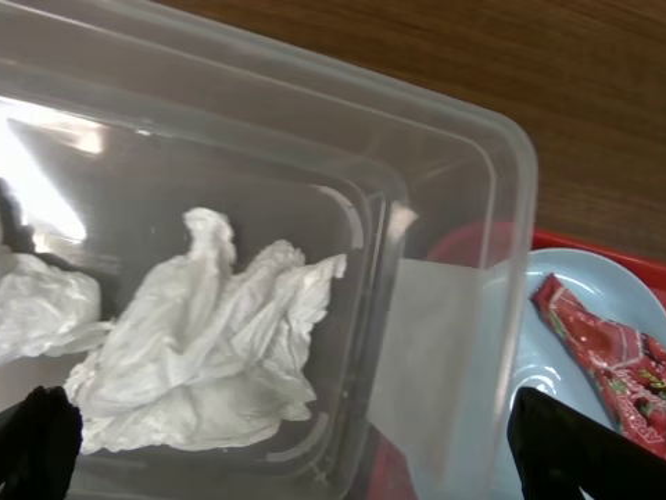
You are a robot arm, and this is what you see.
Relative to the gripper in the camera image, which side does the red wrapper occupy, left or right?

Right.

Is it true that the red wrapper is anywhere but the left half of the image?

Yes.

